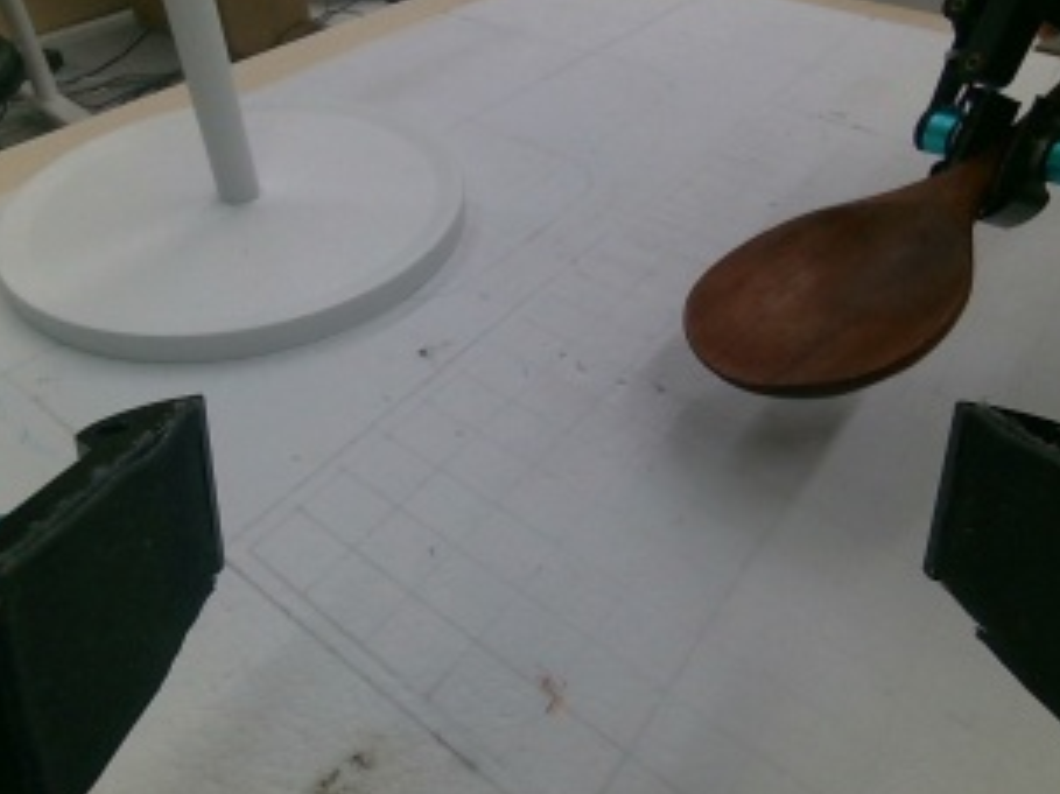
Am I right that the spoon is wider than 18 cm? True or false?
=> false
